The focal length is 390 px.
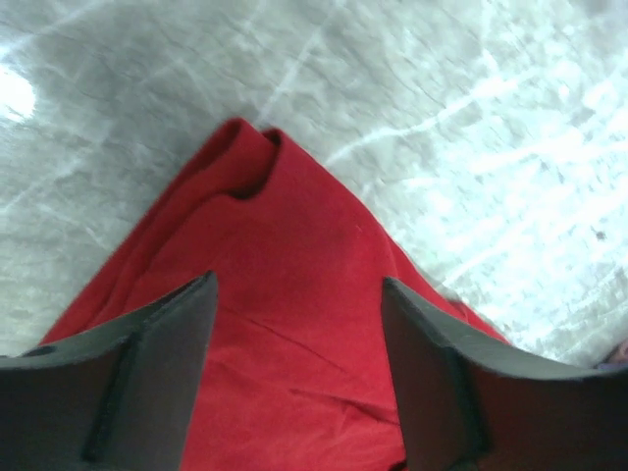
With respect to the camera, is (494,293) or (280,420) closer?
(280,420)

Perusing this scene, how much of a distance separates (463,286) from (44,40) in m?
0.270

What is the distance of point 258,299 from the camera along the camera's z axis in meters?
0.194

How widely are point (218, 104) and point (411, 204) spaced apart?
11.8 centimetres

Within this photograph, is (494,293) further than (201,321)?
Yes

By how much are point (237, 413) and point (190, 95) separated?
7.49 inches

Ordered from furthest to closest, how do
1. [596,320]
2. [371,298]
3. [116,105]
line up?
[596,320] → [371,298] → [116,105]

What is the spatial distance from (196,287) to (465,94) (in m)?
0.153

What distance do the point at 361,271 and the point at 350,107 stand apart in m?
0.087

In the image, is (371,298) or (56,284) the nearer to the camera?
(56,284)

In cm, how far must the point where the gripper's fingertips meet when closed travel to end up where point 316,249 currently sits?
4.1

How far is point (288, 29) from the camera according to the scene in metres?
0.136

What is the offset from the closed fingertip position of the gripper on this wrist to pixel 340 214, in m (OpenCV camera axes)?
(0.019, -0.029, 0.031)

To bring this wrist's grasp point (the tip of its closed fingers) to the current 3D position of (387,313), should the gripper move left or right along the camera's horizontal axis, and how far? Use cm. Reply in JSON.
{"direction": "right", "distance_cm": 3.2}

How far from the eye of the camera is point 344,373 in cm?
25.9

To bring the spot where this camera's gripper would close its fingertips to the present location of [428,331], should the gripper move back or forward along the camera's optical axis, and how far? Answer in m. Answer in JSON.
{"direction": "back", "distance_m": 0.059}

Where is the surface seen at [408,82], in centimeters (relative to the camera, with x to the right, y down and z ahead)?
(4.2, -6.8, 16.9)

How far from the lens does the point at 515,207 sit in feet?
0.833

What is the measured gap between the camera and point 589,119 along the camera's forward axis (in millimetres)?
236

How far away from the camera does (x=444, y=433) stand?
76 millimetres

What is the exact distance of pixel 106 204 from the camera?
0.470 ft

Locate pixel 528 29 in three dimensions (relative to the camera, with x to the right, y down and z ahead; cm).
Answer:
(10.2, -9.8, 18.0)

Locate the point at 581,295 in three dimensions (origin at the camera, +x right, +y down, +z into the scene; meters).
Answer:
(0.274, 0.059, 0.386)

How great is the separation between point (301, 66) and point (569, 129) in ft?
0.603

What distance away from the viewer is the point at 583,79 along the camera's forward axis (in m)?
0.214

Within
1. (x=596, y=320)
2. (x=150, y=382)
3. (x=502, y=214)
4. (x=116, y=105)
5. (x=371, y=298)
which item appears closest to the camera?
(x=150, y=382)

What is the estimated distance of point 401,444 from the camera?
0.364 m
